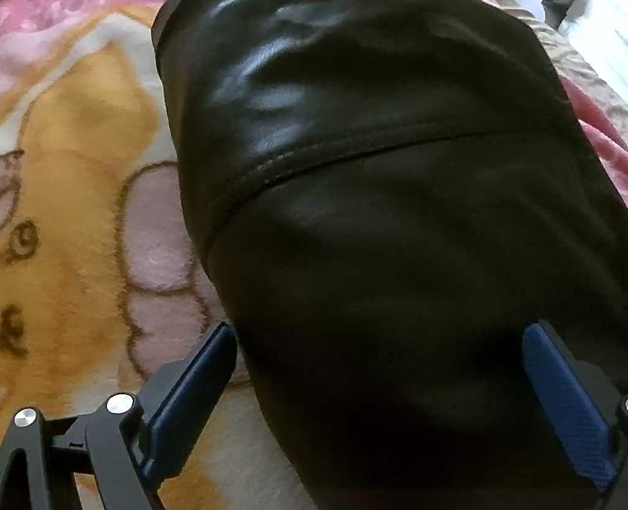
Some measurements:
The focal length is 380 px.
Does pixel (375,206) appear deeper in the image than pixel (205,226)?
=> No.
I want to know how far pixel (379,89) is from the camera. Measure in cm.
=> Roughly 12.2 centimetres.
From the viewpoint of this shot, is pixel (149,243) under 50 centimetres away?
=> Yes.
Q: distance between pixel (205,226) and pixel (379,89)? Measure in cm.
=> Roughly 7.7 centimetres.
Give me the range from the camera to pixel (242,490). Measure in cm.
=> Roughly 13.9 centimetres.
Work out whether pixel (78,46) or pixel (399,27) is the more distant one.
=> Pixel (78,46).
